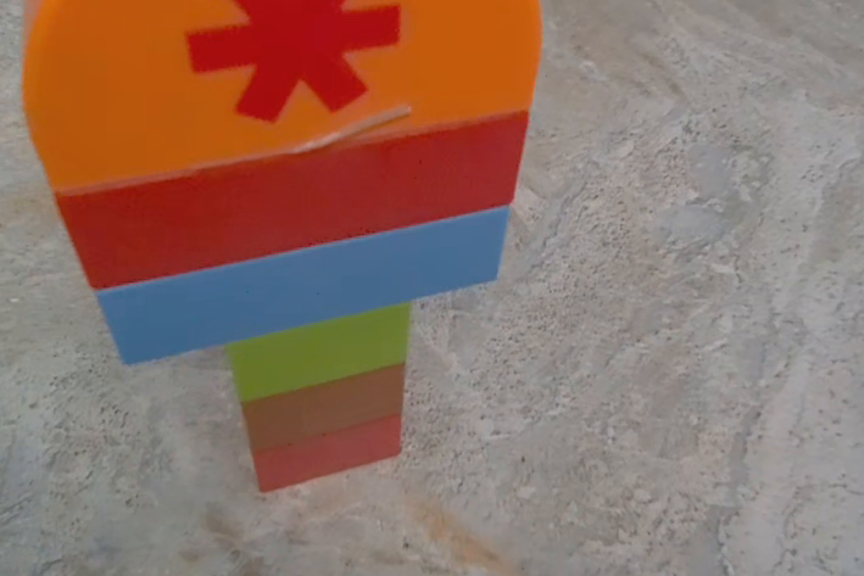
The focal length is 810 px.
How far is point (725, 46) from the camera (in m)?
0.270
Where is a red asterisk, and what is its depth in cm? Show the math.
Pixel: (297, 34)
Edge pixels: (188, 42), (399, 20)
Apparent size = sqrt((399 - 188)**2 + (42 - 20)**2) = 212 px
True size ~ 2.2 cm
Distance from the camera = focal length * true size / apparent size = 810 * 2.2 / 212 = 8.4 cm
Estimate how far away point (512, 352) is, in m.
0.192
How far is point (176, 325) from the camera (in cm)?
11.4
